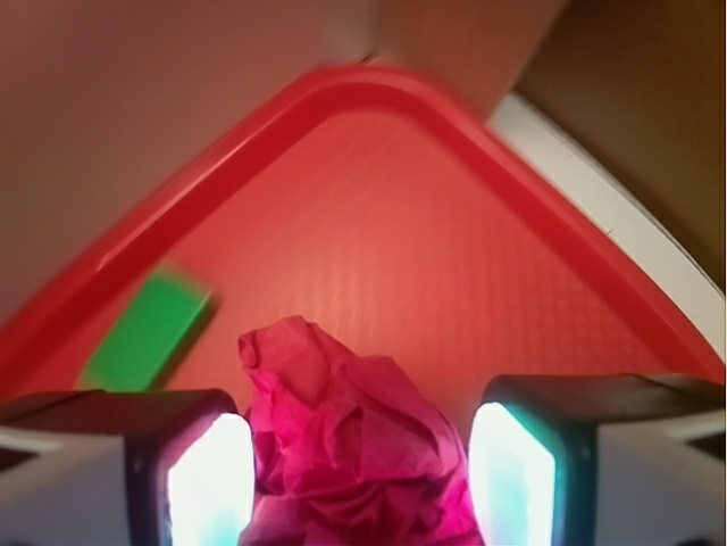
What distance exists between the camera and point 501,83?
6.64 inches

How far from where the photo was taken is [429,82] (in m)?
0.191

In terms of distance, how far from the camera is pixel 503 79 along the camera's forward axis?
167 mm

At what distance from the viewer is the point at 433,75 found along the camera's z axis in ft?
0.635

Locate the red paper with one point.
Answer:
(353, 455)
